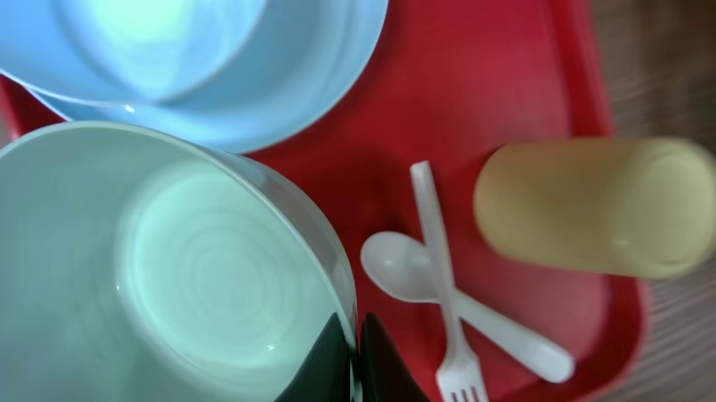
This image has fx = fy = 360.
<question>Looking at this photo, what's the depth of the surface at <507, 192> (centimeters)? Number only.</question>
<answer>18.5</answer>
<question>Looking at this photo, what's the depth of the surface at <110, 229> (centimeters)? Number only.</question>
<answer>12.5</answer>
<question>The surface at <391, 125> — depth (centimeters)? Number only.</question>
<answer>20.3</answer>
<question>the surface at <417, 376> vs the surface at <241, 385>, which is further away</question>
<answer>surface at <417, 376></answer>
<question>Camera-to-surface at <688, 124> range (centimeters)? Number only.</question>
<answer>24.6</answer>
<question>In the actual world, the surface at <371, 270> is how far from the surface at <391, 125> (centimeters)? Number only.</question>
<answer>8.1</answer>
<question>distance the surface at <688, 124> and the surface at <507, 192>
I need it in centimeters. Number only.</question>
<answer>16.9</answer>
